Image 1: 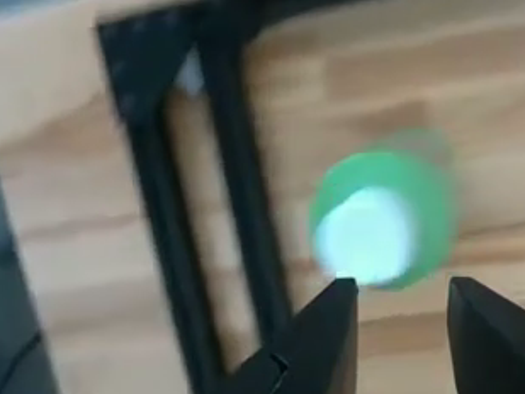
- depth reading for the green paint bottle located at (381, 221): 0.158 m
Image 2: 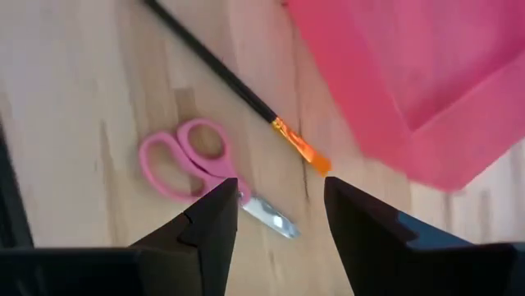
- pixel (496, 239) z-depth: 0.255 m
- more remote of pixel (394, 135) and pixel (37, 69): pixel (394, 135)
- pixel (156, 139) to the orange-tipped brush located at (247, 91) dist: 0.067 m
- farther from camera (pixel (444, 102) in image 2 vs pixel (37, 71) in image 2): pixel (444, 102) in image 2
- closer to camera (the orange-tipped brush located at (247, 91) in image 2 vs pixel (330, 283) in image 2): the orange-tipped brush located at (247, 91) in image 2
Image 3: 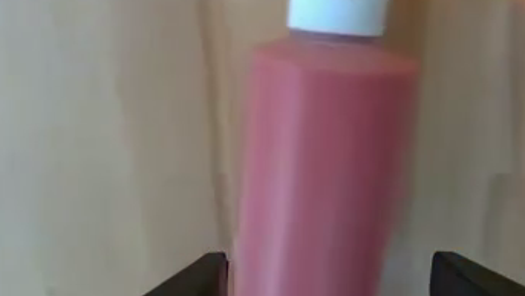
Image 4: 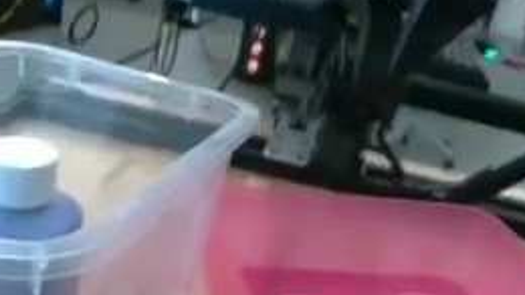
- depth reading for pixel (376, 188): 0.722 m
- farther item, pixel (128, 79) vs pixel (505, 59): pixel (505, 59)
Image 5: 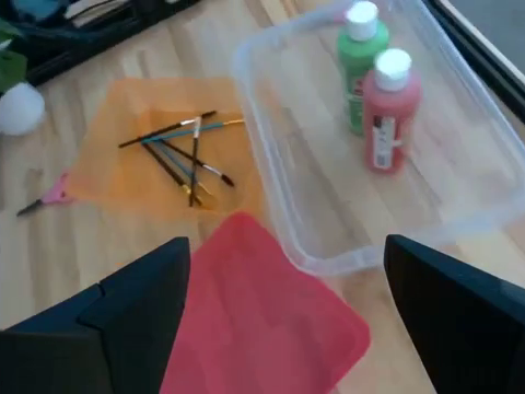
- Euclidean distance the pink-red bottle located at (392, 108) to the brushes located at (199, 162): 0.276 m
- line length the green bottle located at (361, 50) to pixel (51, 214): 0.486 m
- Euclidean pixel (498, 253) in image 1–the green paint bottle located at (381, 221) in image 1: 0.175 m
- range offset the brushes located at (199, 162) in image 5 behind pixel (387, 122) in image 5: 0.173 m
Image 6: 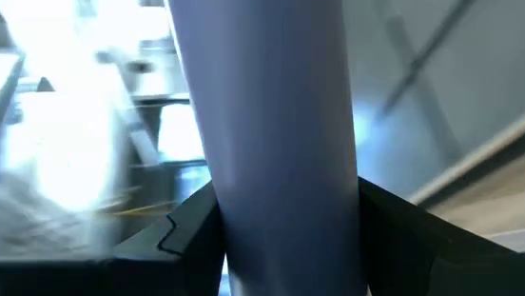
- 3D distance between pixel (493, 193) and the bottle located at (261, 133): 0.518 m
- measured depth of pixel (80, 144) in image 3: 0.184 m
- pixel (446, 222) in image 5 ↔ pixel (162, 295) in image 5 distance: 0.378 m
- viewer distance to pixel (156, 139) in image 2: 0.170 m
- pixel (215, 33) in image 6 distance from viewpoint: 0.070 m
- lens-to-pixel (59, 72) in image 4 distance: 0.444 m
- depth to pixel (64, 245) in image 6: 3.351 m
